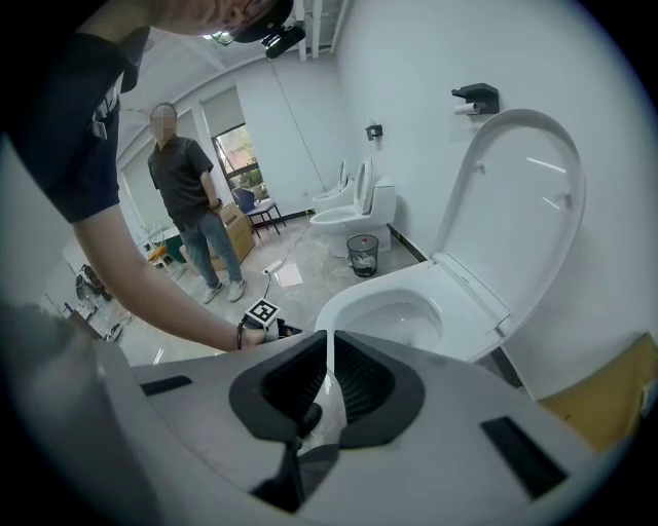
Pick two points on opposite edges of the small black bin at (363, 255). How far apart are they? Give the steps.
Real size ~ 20.9 cm
Edge pixels: (349, 255), (377, 255)
Size in the image = 377 - 349 = 28 px
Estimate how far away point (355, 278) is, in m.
1.220
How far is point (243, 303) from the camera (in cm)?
120.2
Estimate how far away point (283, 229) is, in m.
2.425
